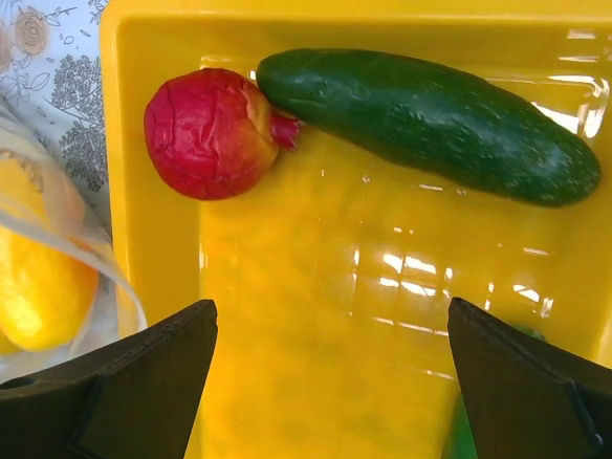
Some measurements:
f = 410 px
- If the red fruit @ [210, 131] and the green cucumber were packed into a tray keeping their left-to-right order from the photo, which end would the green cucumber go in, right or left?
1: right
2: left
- 1
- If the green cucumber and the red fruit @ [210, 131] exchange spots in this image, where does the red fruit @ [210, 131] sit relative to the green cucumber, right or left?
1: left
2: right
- 2
